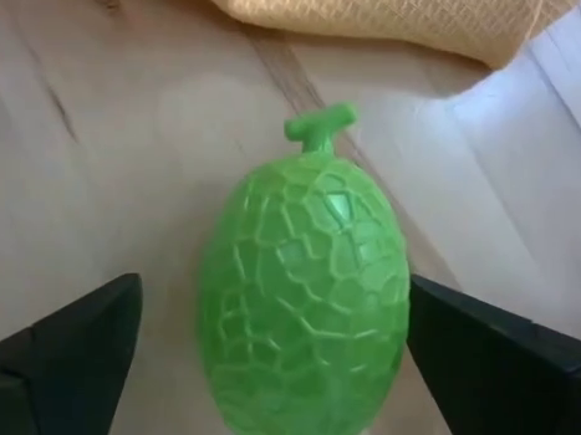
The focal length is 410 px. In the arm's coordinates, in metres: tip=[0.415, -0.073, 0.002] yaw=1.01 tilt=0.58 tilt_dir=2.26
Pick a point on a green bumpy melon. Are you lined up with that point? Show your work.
Green bumpy melon: at (305, 292)
Going straight down, the gripper lands at: (280, 291)
Offset right in the image ~ -0.004 m
Offset up in the image ~ 0.000 m
Image right, in the arm's axes = (cos(yaw), sin(yaw)) = (cos(1.01), sin(1.01)) = (0.532, 0.847)
Image up, in the arm's axes = (-sin(yaw), cos(yaw)) = (-0.847, 0.532)
Move = offset right * image right + offset up * image up = -0.004 * (0.532, 0.847) + 0.000 * (-0.847, 0.532) = (-0.002, -0.003) m
Target = tip + move = (0.415, -0.073) + (-0.002, -0.003) = (0.413, -0.076) m
Length of the move = sqrt((-0.002)**2 + (-0.003)**2) = 0.004 m
Lined up (within 0.02 m)? 0.004 < 0.02, so yes
